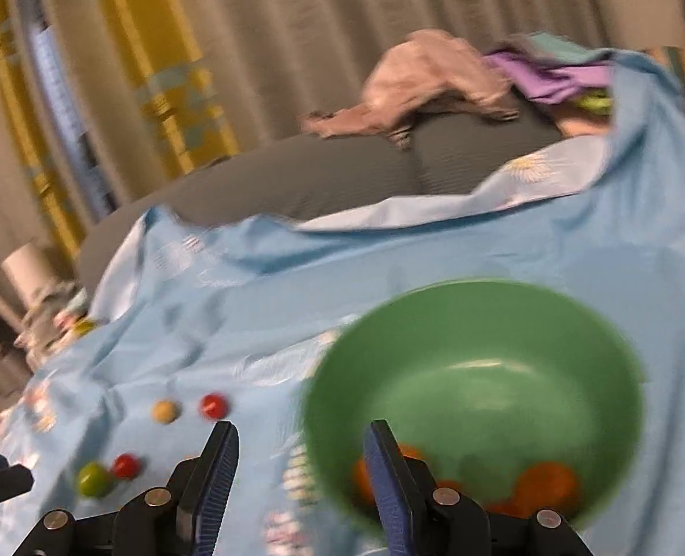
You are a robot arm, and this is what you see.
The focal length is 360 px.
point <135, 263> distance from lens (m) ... 0.623
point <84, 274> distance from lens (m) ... 0.681
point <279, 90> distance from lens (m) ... 0.920
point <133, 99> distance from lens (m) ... 0.900
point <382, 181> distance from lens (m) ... 0.571
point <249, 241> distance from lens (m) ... 0.566
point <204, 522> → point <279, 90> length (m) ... 1.057
